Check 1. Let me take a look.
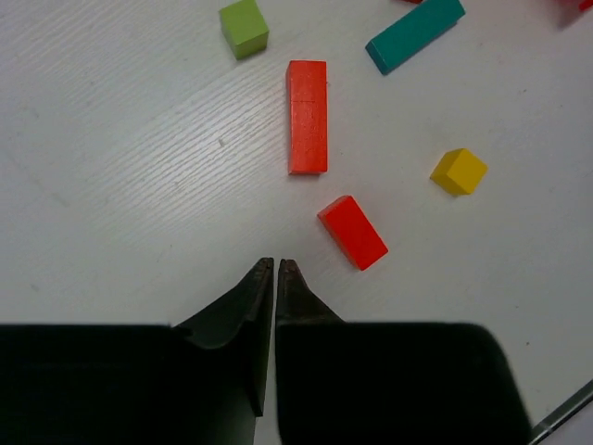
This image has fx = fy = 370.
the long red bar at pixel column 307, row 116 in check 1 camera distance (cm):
24.7
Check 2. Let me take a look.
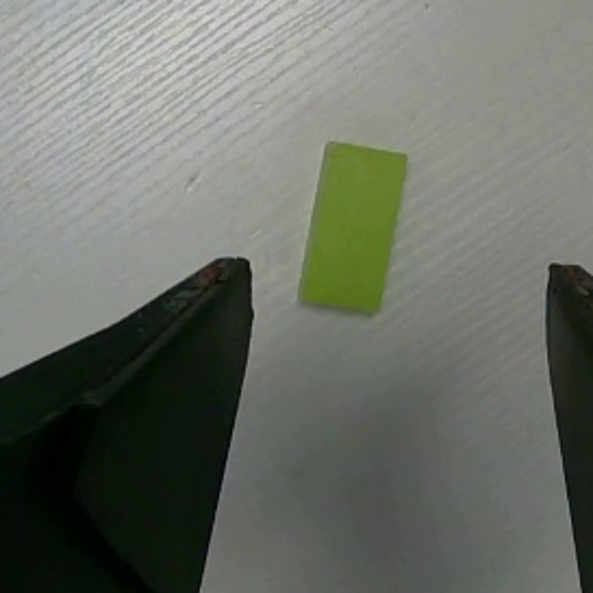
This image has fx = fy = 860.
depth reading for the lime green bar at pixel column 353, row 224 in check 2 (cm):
26.2
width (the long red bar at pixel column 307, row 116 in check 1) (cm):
2.6
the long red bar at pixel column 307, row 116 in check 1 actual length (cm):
7.6
